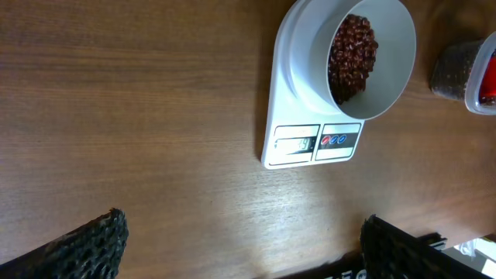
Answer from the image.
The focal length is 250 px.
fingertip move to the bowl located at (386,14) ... right: 143mm; up: 75mm; forward: 219mm
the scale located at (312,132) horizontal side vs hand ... right
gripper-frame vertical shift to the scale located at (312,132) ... down: 65mm
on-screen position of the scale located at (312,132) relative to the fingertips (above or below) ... above
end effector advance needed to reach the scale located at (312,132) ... 229mm
